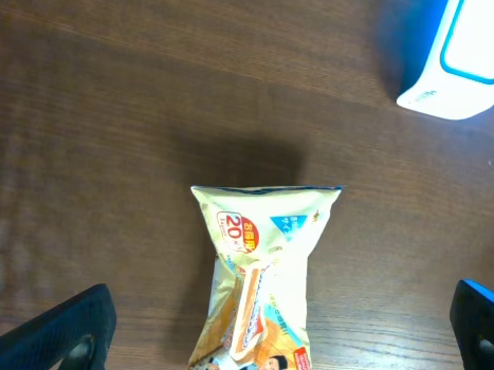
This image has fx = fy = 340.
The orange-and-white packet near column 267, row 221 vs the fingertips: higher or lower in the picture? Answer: higher
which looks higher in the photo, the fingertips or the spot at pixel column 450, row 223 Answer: the spot at pixel column 450, row 223
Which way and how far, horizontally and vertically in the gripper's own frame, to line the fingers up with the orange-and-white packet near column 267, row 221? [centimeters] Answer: left by 1.2 centimeters, down by 5.8 centimeters
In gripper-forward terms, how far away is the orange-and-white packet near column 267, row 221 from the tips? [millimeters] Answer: approx. 131 millimeters
